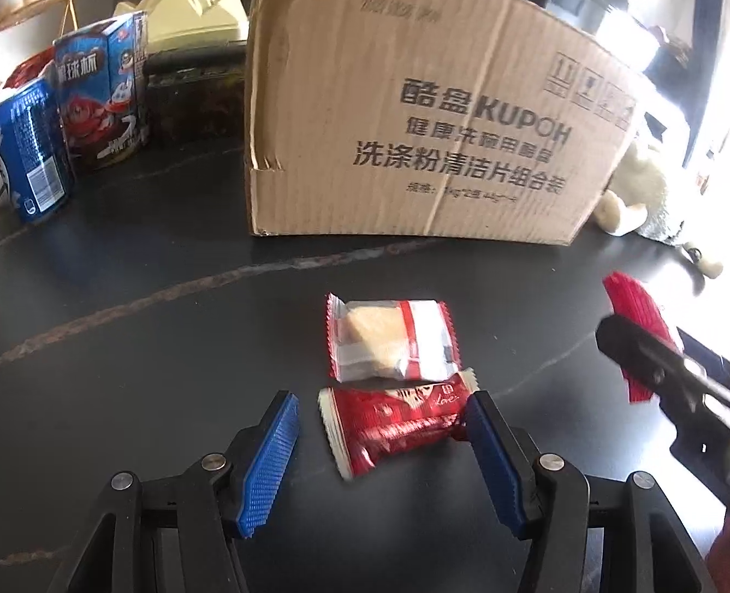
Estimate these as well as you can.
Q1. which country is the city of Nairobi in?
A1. Kenya

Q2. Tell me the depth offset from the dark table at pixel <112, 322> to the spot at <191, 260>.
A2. 1.3 in

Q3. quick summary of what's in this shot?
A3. A gripper is over a dark table with small wrapped packets on it, with a cardboard box, a blue can and a colorful carton behind them.

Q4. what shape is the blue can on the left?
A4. It's a cylinder.

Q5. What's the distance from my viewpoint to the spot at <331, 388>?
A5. 5.4 in

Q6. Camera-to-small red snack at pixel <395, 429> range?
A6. 4.4 in

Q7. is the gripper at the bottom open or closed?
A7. open

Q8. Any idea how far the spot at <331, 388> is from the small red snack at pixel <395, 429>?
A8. 1.4 in

